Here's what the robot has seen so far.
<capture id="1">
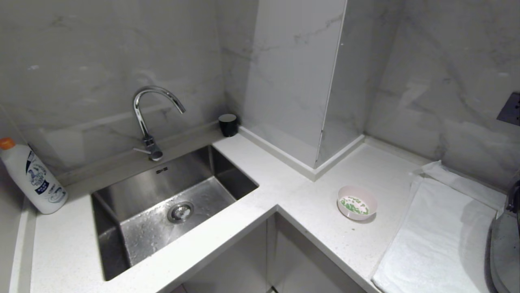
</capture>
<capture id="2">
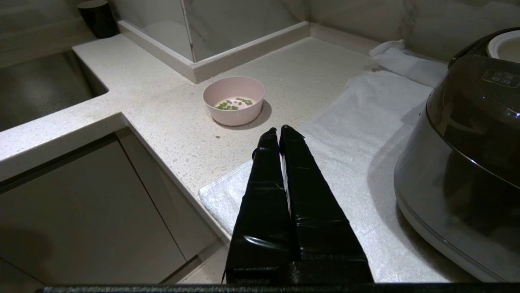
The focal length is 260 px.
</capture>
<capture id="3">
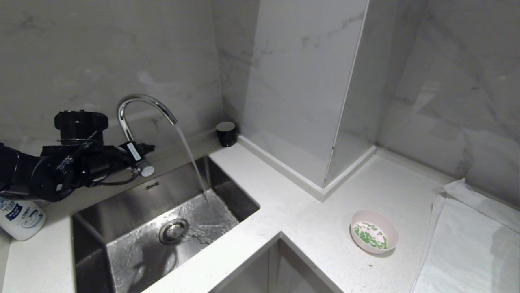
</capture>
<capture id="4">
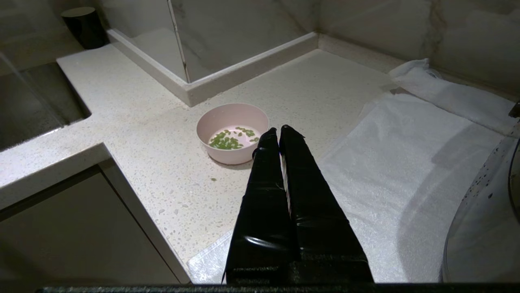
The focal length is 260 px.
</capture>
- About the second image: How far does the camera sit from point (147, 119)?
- It's 0.534 metres away.
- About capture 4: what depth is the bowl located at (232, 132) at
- Its depth is about 0.481 metres.
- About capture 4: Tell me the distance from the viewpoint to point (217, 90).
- That's 0.578 metres.
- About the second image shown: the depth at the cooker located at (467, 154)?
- Roughly 0.198 metres from the viewpoint.
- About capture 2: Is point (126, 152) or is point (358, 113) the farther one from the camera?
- That's point (126, 152).
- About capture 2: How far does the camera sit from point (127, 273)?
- It's roughly 0.861 metres from the lens.
